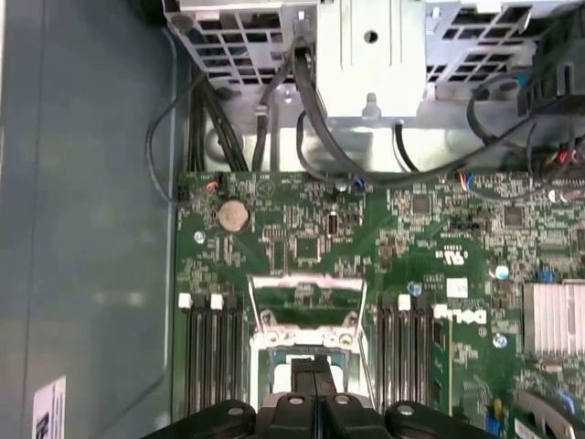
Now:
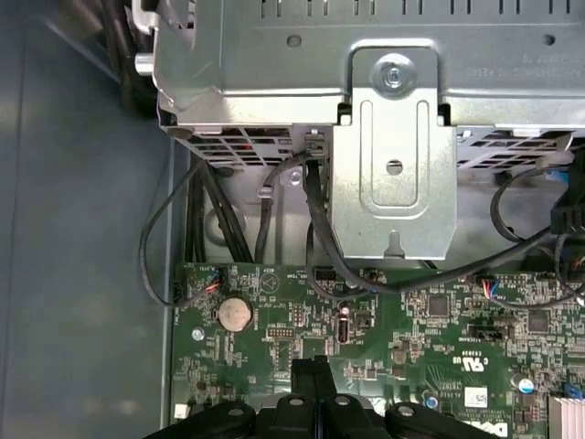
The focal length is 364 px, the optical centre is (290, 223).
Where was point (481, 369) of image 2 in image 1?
[461, 261]
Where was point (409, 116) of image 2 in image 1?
out of view
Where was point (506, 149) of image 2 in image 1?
[476, 43]
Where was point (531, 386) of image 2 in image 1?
[507, 273]
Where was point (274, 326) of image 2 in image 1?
[270, 227]
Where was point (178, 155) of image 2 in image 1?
[180, 73]
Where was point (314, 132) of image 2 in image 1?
[301, 16]
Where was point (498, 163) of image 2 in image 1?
[473, 70]
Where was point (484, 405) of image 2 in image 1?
[465, 295]
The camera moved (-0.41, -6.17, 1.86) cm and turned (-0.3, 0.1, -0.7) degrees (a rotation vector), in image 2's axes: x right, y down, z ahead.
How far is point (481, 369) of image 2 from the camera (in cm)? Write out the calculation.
In image 1: (461, 261)
Lens distortion: small
Without the rotation = (461, 261) rotated by (0.3, -0.1, 0.7) degrees = (460, 261)
Shift in y = 261 - 369 = -108 px
Pixels from centre = 261 - 223 = 38 px
Depth = (focal length * move down - pixels from centre * move ahead) / shift = (364 * (-6.17) - 38 * 1.86) / (-108) = (-2245.88 - 70.68) / (-108) = -2316.56 / (-108) = 21.4 cm
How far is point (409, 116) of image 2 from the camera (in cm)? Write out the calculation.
In image 1: out of view, so can't triangulate
Depth by eye ~ 14.2 cm
